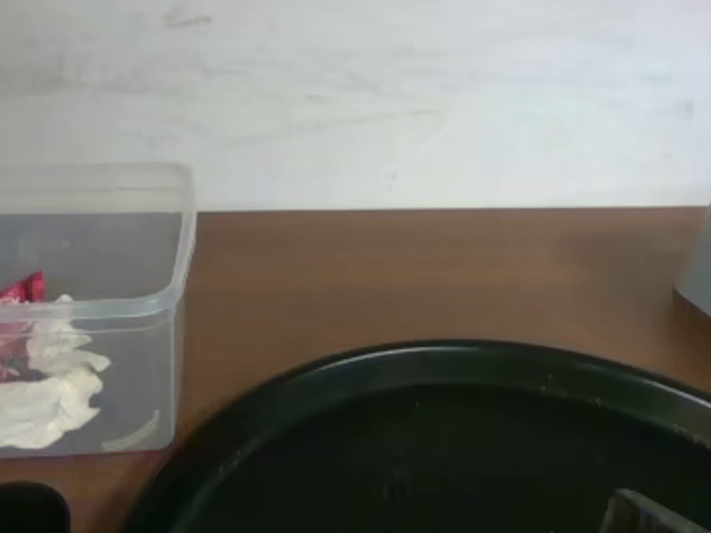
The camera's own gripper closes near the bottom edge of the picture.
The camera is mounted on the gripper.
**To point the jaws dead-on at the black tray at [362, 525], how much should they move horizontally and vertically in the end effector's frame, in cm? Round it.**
It's 4 cm right and 15 cm down in the gripper's frame.

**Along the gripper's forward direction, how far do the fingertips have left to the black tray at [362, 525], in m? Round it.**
Approx. 0.15 m.

